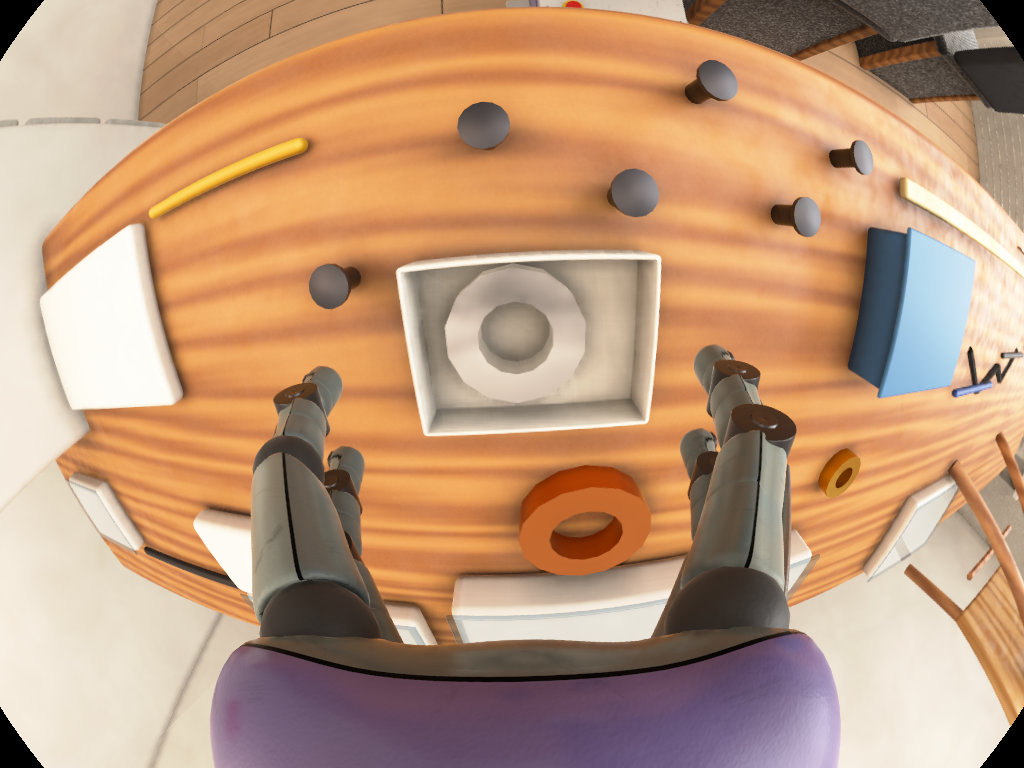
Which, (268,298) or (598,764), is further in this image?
(268,298)

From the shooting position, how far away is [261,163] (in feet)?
0.58

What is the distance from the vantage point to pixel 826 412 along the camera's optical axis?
0.27m

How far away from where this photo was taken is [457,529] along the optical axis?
321mm

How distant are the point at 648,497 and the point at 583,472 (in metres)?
0.08

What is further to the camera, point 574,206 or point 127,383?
point 127,383

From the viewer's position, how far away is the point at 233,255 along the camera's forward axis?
212 millimetres

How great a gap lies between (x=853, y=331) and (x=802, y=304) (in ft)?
0.28

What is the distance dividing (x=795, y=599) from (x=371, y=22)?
169.2cm

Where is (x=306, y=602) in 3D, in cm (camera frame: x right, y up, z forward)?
(-2.8, -3.0, 3.8)

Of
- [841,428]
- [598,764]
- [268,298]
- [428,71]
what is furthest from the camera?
[841,428]

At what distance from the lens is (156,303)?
0.718 feet

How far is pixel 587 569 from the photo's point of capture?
307mm

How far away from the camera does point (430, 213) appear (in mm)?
208

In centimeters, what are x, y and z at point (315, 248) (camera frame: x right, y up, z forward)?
(-13.6, 9.4, 21.5)

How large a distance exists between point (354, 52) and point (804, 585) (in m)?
0.88

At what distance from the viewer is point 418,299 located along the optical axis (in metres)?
0.23

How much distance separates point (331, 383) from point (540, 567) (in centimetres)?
26.5

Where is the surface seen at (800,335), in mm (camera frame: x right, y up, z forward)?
(243, 41, 238)

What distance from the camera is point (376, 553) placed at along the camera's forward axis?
341 mm

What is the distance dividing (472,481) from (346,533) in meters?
0.20

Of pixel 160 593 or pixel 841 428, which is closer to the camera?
pixel 841 428

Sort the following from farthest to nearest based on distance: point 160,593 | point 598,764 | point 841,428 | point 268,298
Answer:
1. point 160,593
2. point 841,428
3. point 268,298
4. point 598,764
